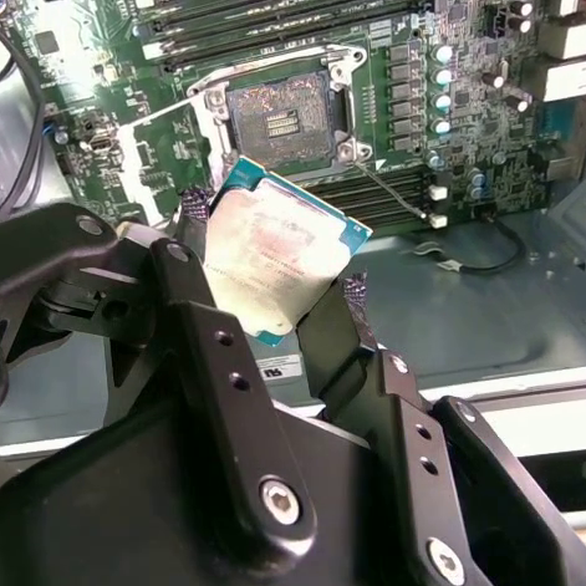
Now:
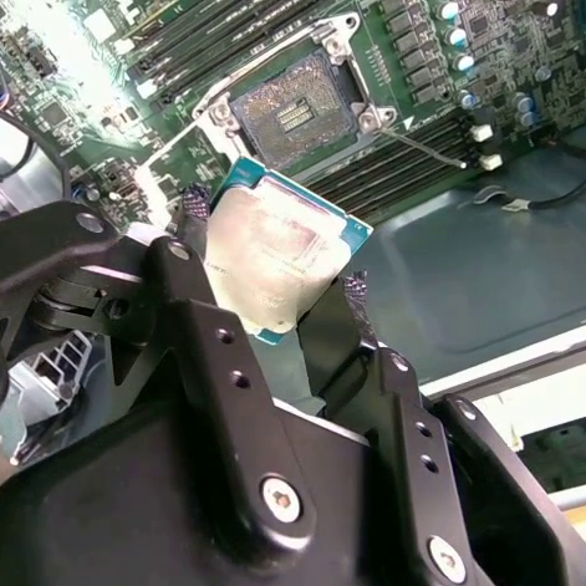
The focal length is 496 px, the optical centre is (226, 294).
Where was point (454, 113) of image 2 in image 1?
[420, 168]
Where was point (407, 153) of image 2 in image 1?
[371, 191]
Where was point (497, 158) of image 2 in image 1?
[443, 219]
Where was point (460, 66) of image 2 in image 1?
[437, 129]
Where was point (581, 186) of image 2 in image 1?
[506, 263]
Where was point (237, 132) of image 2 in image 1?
[224, 122]
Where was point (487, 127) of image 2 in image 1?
[443, 189]
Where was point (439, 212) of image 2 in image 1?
[382, 252]
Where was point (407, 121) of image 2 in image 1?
[378, 162]
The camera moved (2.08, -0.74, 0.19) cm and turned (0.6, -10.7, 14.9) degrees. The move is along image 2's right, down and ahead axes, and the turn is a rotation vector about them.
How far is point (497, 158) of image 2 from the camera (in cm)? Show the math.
Match in image 1: (443, 219)
Lens distortion: small
With the camera's turn undone = (443, 219) rotated by (-0.6, 10.7, -14.9) degrees = (533, 145)
Shift in x = 533 - 497 = 36 px
Pixels from centre = 533 - 226 = 307 px
Depth = (focal length * move right - pixels from centre * move ahead) / shift = (496 * 2.08 - 307 * 0.19) / 36 = (1031.68 - 58.33) / 36 = 973.35 / 36 = 27.0 cm
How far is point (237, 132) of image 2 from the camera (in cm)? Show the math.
Match in image 1: (224, 122)
Lens distortion: small
With the camera's turn undone = (224, 122) rotated by (-0.6, 10.7, -14.9) degrees = (272, 121)
Shift in x = 272 - 237 = 35 px
Pixels from centre = 272 - 226 = 46 px
Depth = (focal length * move right - pixels from centre * move ahead) / shift = (496 * 2.08 - 46 * 0.19) / 35 = (1031.68 - 8.74) / 35 = 1022.94 / 35 = 29.2 cm
